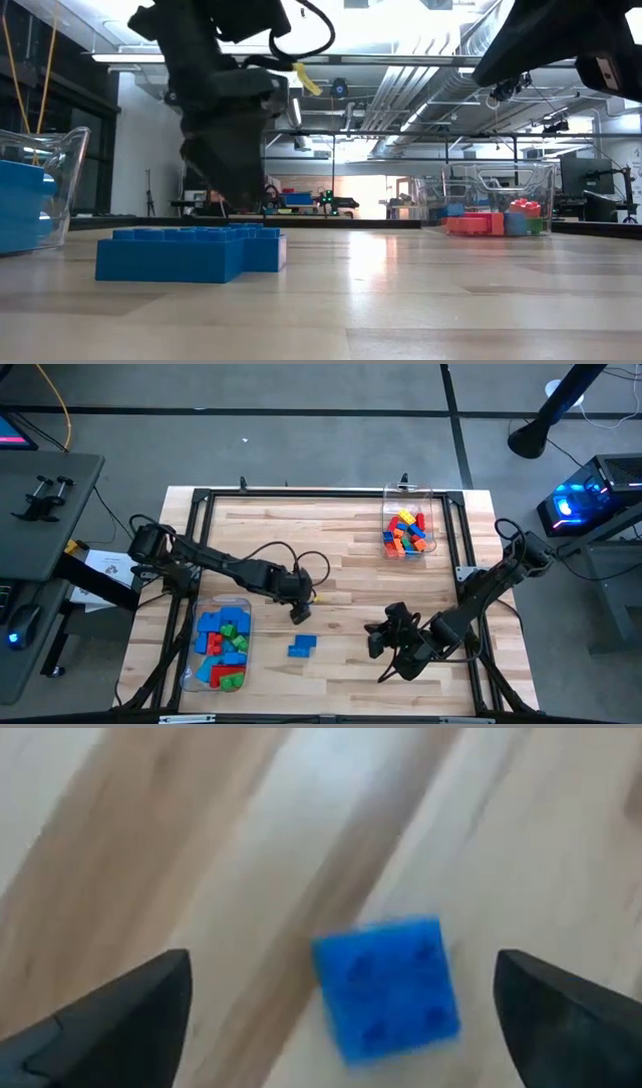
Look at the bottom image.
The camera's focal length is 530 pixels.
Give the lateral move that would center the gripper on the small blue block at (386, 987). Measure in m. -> Maybe 0.012 m right.
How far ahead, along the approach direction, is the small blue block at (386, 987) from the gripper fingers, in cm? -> About 2.1 cm.
